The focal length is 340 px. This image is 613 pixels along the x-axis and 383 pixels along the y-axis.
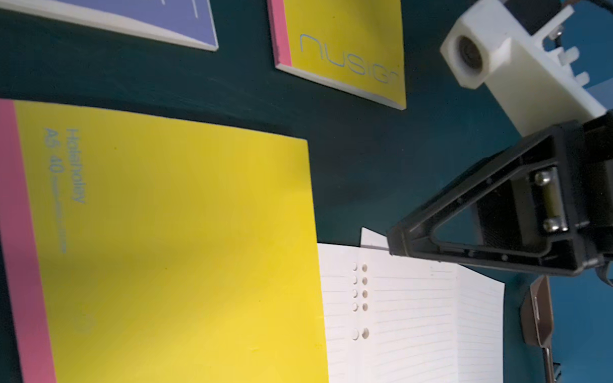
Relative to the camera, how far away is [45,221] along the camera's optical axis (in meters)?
0.139

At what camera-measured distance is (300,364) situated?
0.199 metres

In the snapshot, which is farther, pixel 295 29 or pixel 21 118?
pixel 295 29

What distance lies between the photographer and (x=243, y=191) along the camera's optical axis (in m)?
0.194

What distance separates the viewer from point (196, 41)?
19.5cm

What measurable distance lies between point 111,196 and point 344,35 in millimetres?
197

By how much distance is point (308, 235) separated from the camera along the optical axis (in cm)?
21.9

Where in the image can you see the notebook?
(172, 297)

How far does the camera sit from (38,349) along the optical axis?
12.8 centimetres

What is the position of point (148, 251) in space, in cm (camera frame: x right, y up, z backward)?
(-7.3, -2.7, -15.9)

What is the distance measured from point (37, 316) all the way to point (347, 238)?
0.179 metres

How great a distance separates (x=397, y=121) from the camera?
1.030ft

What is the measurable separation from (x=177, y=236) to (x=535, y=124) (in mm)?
191

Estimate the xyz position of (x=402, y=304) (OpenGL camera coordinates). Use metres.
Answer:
(0.084, -0.093, -0.279)

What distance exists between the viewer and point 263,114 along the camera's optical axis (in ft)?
0.721

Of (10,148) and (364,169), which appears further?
(364,169)

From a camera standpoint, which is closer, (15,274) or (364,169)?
(15,274)

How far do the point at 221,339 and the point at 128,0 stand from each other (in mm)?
157
